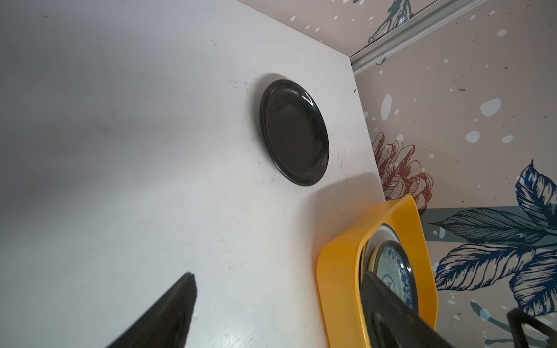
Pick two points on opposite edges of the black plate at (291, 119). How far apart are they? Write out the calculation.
Physical size: about 14.7 cm
Edge pixels: (278, 80), (310, 184)
Apparent size = sqrt((310 - 278)^2 + (184 - 80)^2) = 109 px
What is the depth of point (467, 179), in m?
0.457
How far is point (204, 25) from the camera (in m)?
0.230
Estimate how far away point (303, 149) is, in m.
0.312
